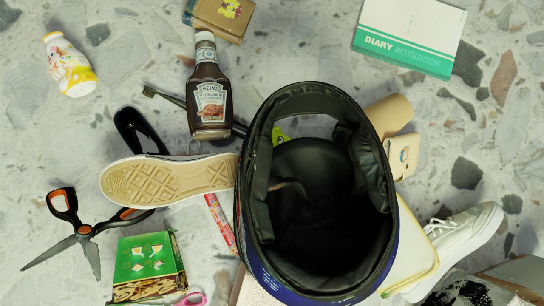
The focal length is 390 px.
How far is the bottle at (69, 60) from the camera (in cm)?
66.4
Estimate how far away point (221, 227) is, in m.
0.688
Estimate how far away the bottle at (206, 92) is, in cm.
68.2
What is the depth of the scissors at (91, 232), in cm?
61.2
